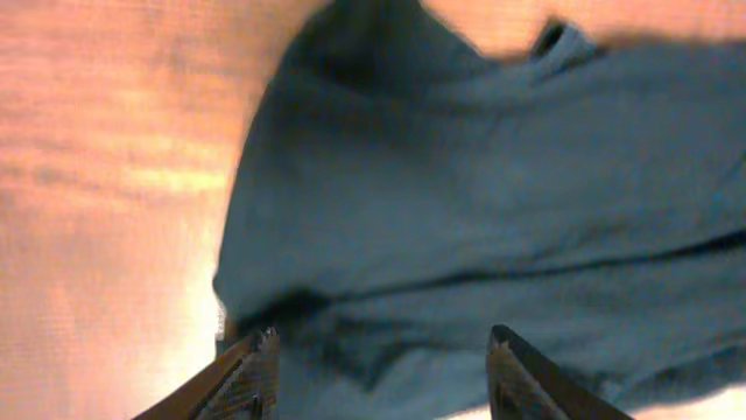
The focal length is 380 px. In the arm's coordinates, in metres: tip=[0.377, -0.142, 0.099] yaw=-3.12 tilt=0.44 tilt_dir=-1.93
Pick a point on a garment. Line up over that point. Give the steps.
Garment: at (474, 193)
Going straight down, the gripper lands at: (338, 264)
Gap right in the picture: about 0.076 m
Gap up in the picture: about 0.039 m
Picture right, in the arm's axes = (cos(yaw), sin(yaw)) = (cos(-3.12), sin(-3.12)) = (-1.000, -0.022)
Picture up, in the arm's axes = (-sin(yaw), cos(yaw)) = (0.022, -1.000)
Move = gap right * picture right + gap up * picture up = 0.076 * (-1.000, -0.022) + 0.039 * (0.022, -1.000) = (-0.075, -0.041) m
Target = tip + move = (0.377, -0.142) + (-0.075, -0.041) = (0.302, -0.183) m
Distance to move = sqrt((-0.075)^2 + (-0.041)^2) = 0.085 m
Lined up already (within 0.02 m)? 0.085 >= 0.02, so no
